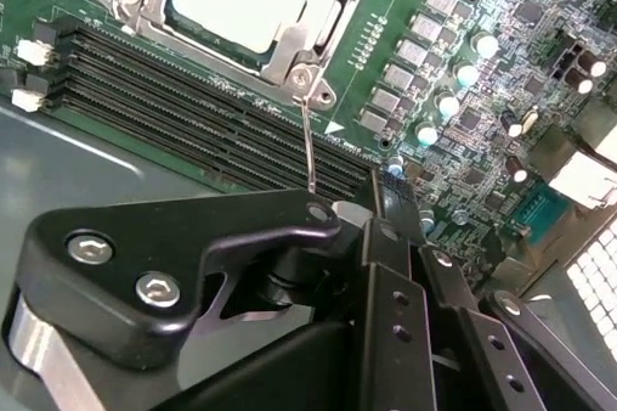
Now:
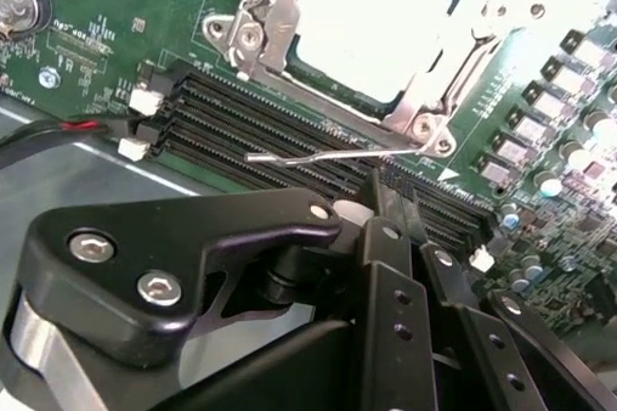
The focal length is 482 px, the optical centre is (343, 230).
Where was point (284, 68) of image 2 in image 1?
[164, 21]
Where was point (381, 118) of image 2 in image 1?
[260, 69]
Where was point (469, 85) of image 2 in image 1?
[338, 36]
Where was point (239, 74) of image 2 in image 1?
[125, 28]
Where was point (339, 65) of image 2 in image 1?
[214, 16]
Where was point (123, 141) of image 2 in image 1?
[16, 93]
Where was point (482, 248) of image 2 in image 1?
hidden
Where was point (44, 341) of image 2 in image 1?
on the gripper
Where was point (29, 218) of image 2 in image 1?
out of view
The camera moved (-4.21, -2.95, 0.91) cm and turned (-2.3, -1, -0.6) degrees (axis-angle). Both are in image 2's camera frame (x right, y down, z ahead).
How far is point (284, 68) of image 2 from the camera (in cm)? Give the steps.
In image 1: (164, 21)
Lens distortion: small
With the camera's turn undone = (164, 21) rotated by (2.3, 1, 0.6) degrees = (173, -3)
Shift in x = 173 − 284 = -111 px
Pixels from centre = 173 − 343 = -170 px
Depth = (focal length × move right − pixels from centre × move ahead) / shift = (482 × (-4.21) − (-170) × 0.91) / (-111) = (-2029.22 − (-154.7)) / (-111) = -1874.52 / (-111) = 16.9 cm
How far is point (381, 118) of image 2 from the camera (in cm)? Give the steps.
In image 1: (260, 69)
Lens distortion: small
With the camera's turn undone = (260, 69) rotated by (2.3, 1, 0.6) degrees = (269, 47)
Shift in x = 269 − 381 = -112 px
Pixels from centre = 269 − 343 = -74 px
Depth = (focal length × move right − pixels from centre × move ahead) / shift = (482 × (-4.21) − (-74) × 0.91) / (-112) = (-2029.22 − (-67.34)) / (-112) = -1961.88 / (-112) = 17.5 cm
